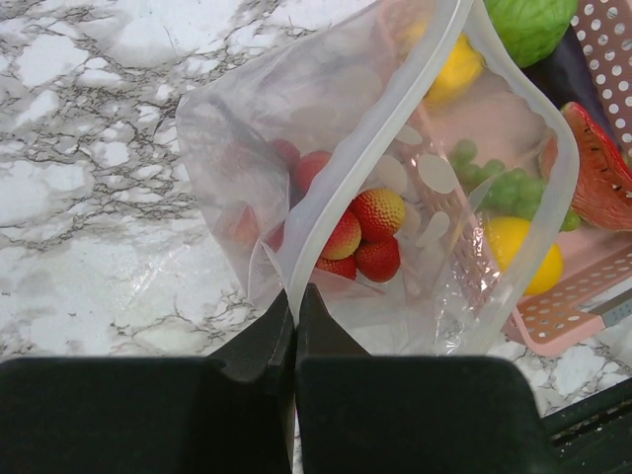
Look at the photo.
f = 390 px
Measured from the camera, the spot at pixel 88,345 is 0.319 m away.
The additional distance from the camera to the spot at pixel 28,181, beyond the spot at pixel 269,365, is 0.248 m.
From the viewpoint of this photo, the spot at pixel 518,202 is 0.338 m away.
